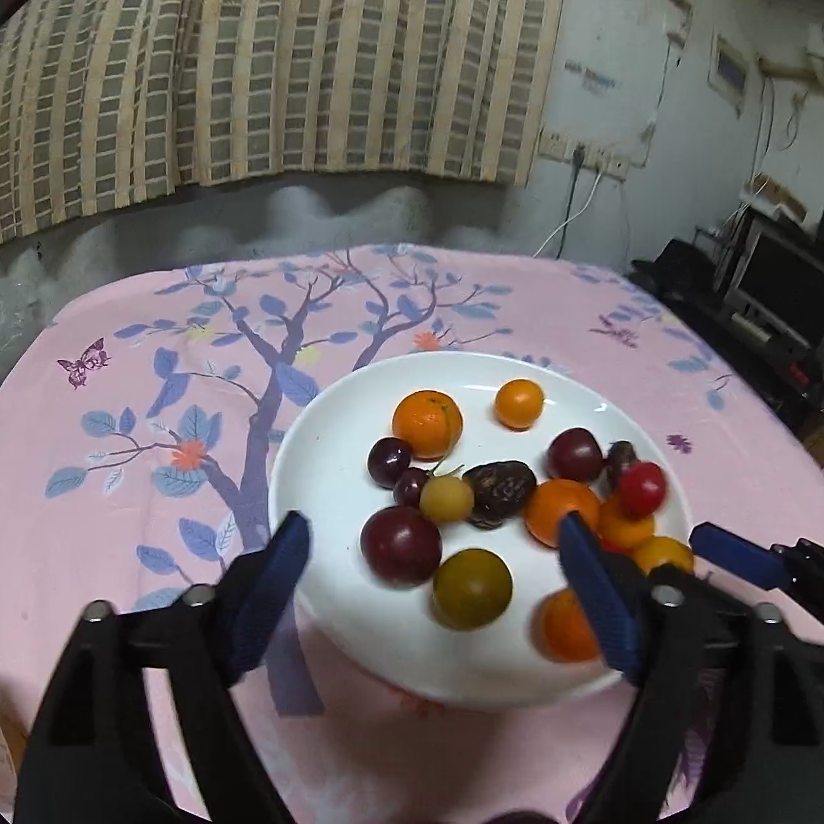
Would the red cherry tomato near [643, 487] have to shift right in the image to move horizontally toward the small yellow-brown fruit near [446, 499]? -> no
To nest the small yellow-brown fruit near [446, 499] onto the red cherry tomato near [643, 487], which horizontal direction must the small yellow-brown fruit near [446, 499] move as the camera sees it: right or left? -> right
